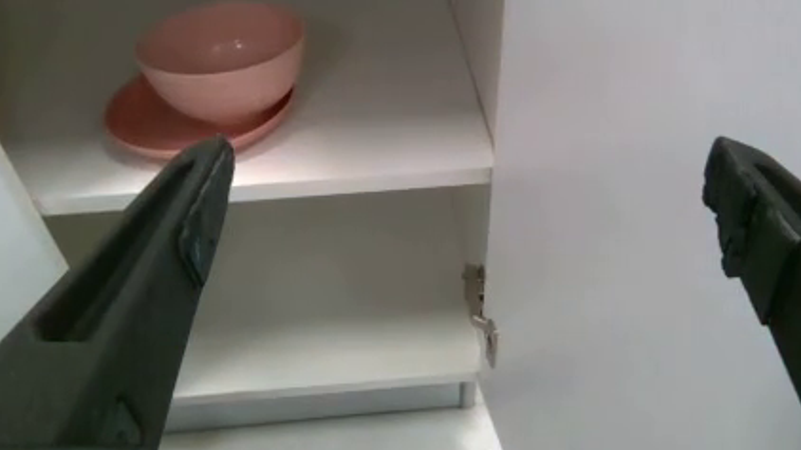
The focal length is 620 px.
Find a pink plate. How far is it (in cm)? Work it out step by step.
Pixel: (149, 126)
Endpoints: (105, 114), (271, 129)
Span in the image = sqrt((271 - 105)**2 + (129 - 114)**2) = 167 px
Physical span ~ 14.6 cm
Depth = focal length * physical span / span in the image = 620 * 14.6 / 167 = 54.2 cm
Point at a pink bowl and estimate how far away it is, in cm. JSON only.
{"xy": [219, 56], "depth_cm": 57.9}
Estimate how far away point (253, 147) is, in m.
0.502
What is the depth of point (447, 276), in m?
0.727
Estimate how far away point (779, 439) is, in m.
0.218
